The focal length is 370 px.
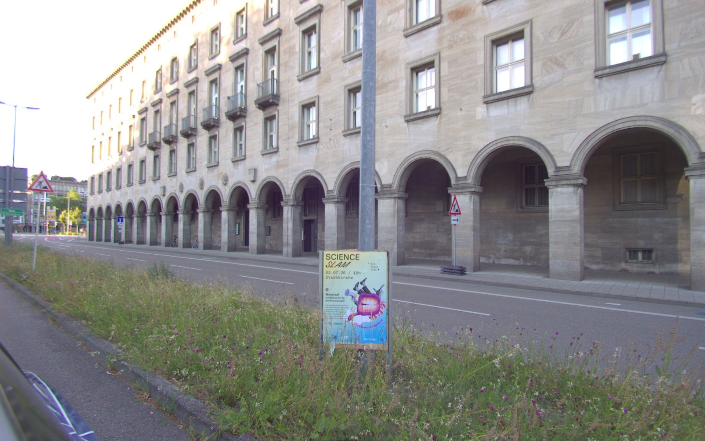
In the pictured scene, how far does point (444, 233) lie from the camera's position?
18899 millimetres

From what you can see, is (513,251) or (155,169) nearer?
(513,251)

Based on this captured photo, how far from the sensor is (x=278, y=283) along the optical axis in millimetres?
11567

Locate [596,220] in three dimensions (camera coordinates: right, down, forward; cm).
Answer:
(993, 5, 1457)

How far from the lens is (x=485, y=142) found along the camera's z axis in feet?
46.3

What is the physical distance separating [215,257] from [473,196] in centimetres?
1706

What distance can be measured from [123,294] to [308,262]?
485 inches

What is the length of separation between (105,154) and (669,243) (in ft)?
180

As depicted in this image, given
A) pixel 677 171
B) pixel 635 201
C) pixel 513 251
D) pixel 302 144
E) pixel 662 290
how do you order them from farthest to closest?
1. pixel 302 144
2. pixel 513 251
3. pixel 635 201
4. pixel 677 171
5. pixel 662 290

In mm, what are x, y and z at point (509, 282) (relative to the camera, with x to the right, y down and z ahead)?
(5304, 1996, 11964)

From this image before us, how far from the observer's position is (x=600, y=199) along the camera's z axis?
14513mm

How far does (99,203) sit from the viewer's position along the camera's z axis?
47801 millimetres

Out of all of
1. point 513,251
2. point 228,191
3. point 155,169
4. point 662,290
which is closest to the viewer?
point 662,290

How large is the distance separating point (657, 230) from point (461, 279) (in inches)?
296

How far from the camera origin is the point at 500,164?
56.2ft

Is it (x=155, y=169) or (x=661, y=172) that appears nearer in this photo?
(x=661, y=172)

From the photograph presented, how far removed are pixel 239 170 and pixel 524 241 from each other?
18498 millimetres

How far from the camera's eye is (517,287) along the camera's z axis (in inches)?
454

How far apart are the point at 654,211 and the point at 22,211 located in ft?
104

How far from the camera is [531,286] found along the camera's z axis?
11.3m

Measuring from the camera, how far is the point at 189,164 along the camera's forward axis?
3116cm

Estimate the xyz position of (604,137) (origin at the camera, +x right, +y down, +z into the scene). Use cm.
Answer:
(828, -254, 1179)

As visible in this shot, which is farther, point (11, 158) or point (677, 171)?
point (11, 158)
